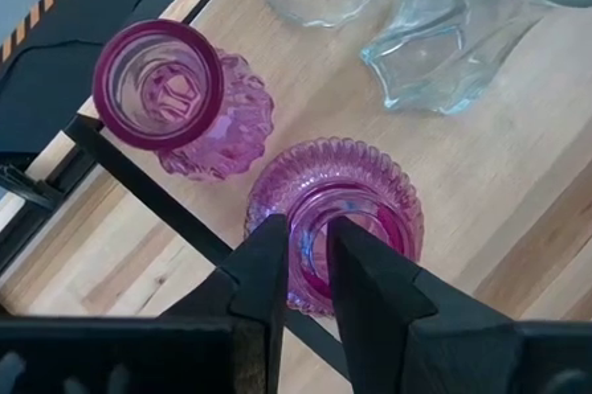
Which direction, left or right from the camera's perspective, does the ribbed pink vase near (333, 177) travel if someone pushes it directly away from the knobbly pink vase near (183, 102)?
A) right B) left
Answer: A
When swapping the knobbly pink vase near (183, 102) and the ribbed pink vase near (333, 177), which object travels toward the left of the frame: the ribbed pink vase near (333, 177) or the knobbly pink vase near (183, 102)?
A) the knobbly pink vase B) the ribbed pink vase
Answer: B
